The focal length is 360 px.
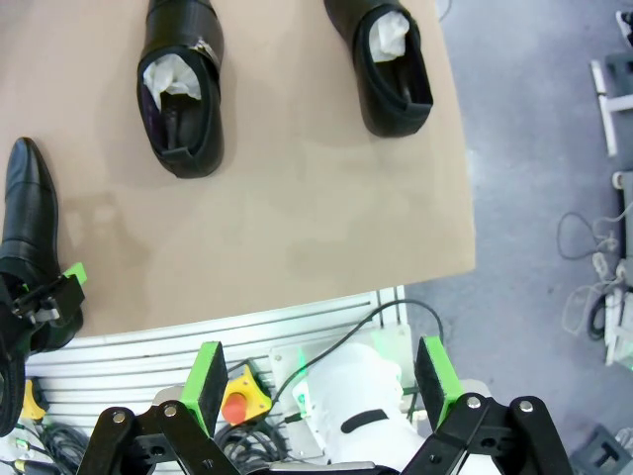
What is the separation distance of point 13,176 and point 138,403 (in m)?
0.455

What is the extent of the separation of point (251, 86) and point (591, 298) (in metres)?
1.994

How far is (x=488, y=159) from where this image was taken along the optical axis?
1358 millimetres

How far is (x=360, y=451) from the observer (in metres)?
0.345

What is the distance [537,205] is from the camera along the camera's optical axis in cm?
140.9

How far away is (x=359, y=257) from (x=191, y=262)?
20.2cm

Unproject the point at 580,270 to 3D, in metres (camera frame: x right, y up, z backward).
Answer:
(1.348, -0.128, -1.490)

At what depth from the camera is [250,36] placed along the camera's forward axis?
1.228ft

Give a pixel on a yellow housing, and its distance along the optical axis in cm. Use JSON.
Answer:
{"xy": [256, 402], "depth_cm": 52.7}

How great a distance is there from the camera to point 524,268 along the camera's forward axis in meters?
1.447

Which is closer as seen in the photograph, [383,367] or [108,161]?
[108,161]

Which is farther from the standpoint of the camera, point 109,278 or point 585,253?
point 585,253

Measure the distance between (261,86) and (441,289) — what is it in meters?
1.242

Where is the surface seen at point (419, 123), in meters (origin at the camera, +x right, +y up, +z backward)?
(0.104, 0.123, -0.338)

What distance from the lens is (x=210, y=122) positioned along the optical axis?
31.7 cm

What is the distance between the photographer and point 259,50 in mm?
379

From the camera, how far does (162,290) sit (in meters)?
0.412

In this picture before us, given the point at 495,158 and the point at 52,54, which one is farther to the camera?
the point at 495,158
